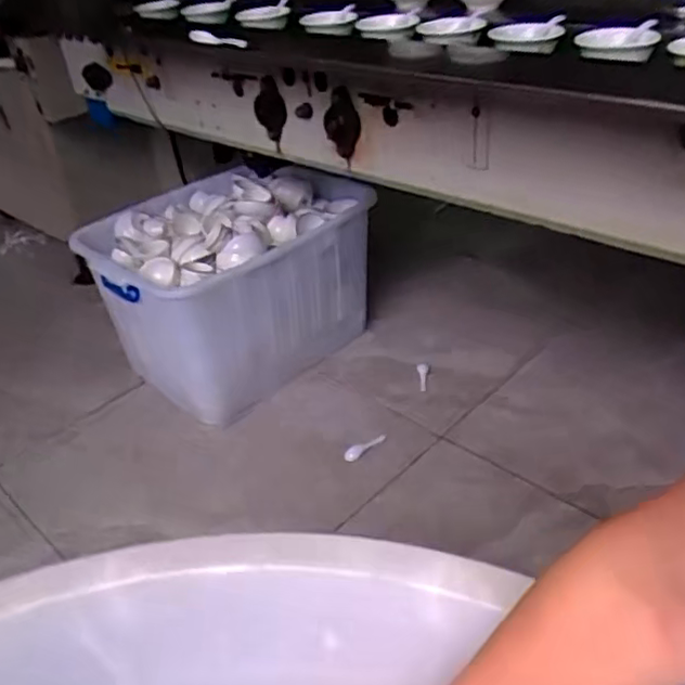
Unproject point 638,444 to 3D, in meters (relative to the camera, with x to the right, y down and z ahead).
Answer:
(0.676, 0.234, 1.543)

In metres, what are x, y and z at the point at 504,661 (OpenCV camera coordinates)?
(0.089, 0.176, 0.373)

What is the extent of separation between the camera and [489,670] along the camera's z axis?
1.251 ft

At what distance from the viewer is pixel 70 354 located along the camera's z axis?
187.7 centimetres

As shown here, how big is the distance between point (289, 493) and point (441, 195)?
745 millimetres

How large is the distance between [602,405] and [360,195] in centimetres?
77.9

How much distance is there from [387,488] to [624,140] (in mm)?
906

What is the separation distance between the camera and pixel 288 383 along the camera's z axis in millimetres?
1772

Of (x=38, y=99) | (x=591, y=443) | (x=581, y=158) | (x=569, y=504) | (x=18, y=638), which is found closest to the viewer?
(x=18, y=638)

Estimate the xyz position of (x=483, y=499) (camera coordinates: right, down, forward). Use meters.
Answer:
(0.297, 0.329, 1.420)

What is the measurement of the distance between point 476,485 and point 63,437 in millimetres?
1009

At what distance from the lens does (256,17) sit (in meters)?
1.30

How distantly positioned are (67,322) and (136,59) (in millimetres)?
818

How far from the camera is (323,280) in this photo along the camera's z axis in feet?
5.46

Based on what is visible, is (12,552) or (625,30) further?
(12,552)

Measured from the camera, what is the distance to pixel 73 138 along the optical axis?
2034 mm

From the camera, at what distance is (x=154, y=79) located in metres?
1.50

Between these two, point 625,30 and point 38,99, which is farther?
point 38,99

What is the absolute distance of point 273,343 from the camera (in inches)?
65.95

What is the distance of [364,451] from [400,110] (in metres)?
0.80

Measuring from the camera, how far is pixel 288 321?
1.67 meters

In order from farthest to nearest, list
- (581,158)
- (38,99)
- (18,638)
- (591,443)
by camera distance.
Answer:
(38,99) → (591,443) → (581,158) → (18,638)

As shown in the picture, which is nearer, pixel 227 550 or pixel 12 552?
pixel 227 550
